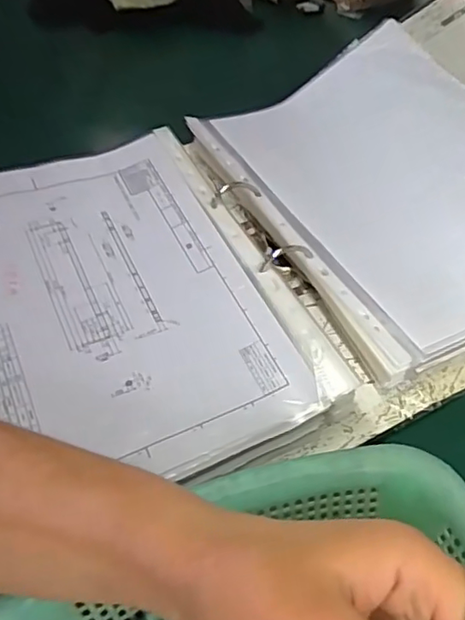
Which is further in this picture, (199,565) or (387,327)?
(387,327)

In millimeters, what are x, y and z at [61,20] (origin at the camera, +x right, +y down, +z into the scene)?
(-213, -373, 804)

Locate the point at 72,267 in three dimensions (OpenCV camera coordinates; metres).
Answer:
(-0.110, -0.030, 0.441)

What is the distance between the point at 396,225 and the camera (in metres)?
0.475

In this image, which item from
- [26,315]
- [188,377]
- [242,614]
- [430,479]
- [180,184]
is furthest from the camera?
[180,184]

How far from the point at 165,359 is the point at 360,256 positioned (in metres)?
0.185

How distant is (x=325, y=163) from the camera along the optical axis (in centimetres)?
52.4

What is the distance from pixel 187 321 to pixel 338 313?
10.3cm

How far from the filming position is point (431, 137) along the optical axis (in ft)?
1.643

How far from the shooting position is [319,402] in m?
0.351

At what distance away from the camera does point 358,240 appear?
1.579ft

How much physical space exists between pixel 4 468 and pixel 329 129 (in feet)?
1.332

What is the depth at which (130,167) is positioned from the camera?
51.3 cm

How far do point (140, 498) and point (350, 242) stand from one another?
32.6 centimetres

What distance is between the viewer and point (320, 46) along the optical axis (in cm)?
77.7

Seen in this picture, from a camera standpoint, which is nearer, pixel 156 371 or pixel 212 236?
pixel 156 371

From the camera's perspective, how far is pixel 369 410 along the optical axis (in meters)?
0.379

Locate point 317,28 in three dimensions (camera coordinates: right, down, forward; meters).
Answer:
(0.118, -0.382, 0.795)

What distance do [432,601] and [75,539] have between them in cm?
12.0

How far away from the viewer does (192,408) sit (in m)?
0.358

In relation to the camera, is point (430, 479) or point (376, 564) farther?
point (430, 479)

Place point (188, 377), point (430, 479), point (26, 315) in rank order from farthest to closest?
point (26, 315)
point (188, 377)
point (430, 479)

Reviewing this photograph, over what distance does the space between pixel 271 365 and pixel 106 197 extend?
8.37 inches
